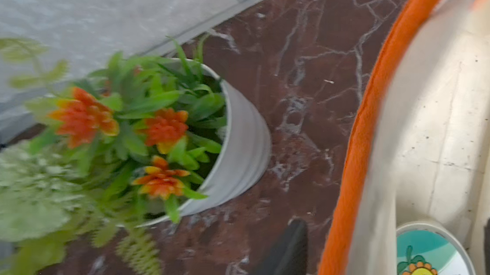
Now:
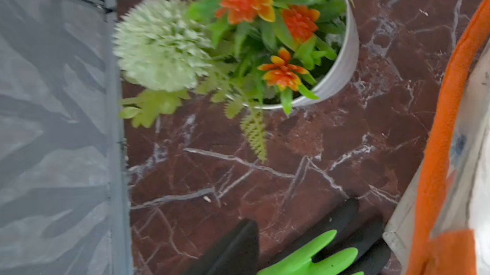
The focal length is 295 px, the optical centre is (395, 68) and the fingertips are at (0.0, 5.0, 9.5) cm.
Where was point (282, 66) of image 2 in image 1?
[159, 174]
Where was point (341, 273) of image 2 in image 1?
out of view
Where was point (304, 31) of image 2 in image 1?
[173, 133]
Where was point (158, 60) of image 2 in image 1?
[13, 207]
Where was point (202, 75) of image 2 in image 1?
[73, 208]
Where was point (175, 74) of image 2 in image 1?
[37, 217]
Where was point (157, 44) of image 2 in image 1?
[11, 190]
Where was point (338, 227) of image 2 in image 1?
out of view
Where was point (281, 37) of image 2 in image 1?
[132, 147]
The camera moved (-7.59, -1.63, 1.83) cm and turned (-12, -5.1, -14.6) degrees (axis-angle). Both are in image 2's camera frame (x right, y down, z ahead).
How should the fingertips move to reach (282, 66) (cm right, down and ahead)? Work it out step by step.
Same point in image 1: (159, 174)
Lens distortion: small
Without the rotation = (159, 174) rotated by (12, 5.1, 14.6) degrees = (196, 52)
Disparity in x = 196 - 282 = -86 px
Pixels from centre = 196 - 395 = -199 px
Depth = (focal length × move right - pixels from centre × move ahead) / disparity = (295 × (-7.59) - (-199) × 1.83) / (-86) = (-2239.05 - (-364.17)) / (-86) = -1874.88 / (-86) = 21.8 cm
Right of the camera = (x - centre x) × depth / focal length = (282 - 395) × 21.8 / 295 = -8.4 cm
Down from the camera = (y - centre y) × depth / focal length = (66 - 68) × 21.8 / 295 = -0.1 cm
From the fingertips = (right, down, depth) - fingertips = (-8.4, -0.1, 21.8) - (0.0, 5.0, 9.5) = (-8.4, -5.1, 12.3) cm
Would closing now pinch that exact spot? no
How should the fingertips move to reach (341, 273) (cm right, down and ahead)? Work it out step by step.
Same point in image 1: out of view, so can't triangulate
Depth ≈ 29.4 cm
Right of the camera ≈ -5.3 cm
Down from the camera ≈ 19.1 cm
From the fingertips = (right, down, depth) - fingertips = (-5.3, 19.1, 29.4) - (0.0, 5.0, 9.5) = (-5.3, 14.1, 19.9) cm
Would closing now pinch that exact spot? no
